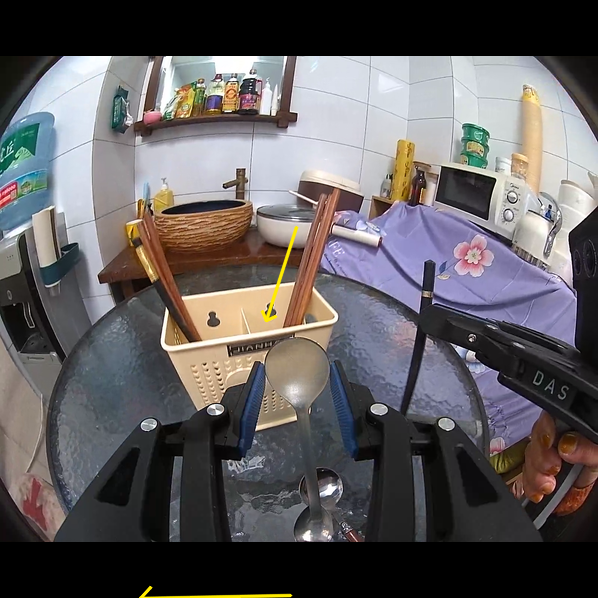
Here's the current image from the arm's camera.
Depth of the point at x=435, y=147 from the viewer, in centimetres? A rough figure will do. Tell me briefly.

About 82 cm from the camera.

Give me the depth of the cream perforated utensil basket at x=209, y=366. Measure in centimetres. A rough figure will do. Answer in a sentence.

I'd say 16 cm.

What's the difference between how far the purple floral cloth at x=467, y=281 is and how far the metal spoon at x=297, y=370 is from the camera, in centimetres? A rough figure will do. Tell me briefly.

49 cm more distance.

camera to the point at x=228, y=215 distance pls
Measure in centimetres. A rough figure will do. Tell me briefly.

Roughly 67 cm.

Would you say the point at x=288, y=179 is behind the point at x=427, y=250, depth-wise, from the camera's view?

yes

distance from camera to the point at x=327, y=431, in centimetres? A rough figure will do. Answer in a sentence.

It's roughly 25 cm from the lens.

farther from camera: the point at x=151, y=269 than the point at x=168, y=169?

no

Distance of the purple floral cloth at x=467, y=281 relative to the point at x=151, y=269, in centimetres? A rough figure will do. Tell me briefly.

Looks like 83 cm.

